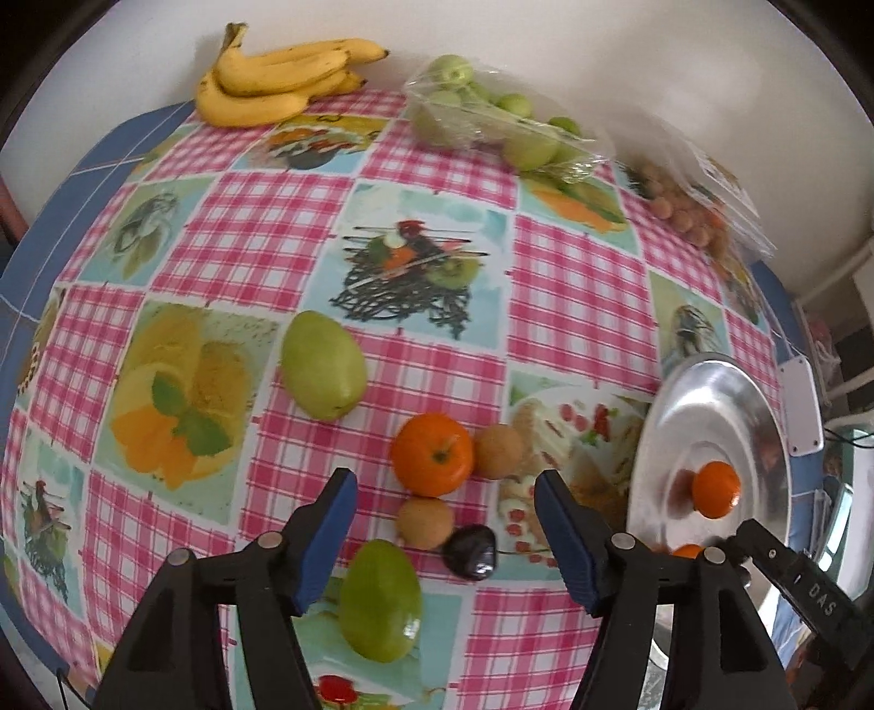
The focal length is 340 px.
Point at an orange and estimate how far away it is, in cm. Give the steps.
Position in the image: (432, 449)
Endpoints: (407, 489), (457, 422)
Size in the image = √((457 - 407)² + (489 - 422)²) = 84 px
Actual size ≈ 3.7 cm
Distance from the camera = focal length · actual size / size in the image = 340 · 3.7 / 84 = 15.0 cm
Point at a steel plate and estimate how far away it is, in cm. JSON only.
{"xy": [708, 413], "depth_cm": 20.8}
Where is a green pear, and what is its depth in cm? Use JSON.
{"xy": [323, 366], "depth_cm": 13.6}
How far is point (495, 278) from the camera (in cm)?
20.8
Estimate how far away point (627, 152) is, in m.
0.304
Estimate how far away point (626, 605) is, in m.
0.051
